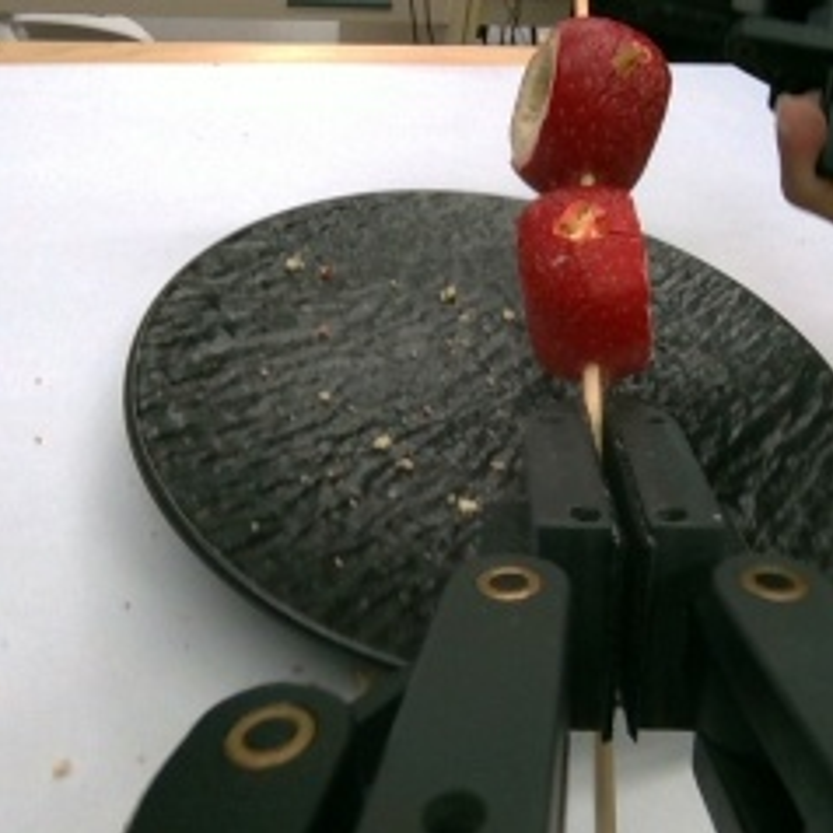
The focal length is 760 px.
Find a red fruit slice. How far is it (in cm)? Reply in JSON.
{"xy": [582, 253], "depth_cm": 10.2}
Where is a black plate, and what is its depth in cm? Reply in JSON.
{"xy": [337, 379], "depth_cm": 21.6}
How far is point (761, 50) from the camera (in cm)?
17.7
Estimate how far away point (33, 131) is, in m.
0.311
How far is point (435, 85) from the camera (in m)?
0.438
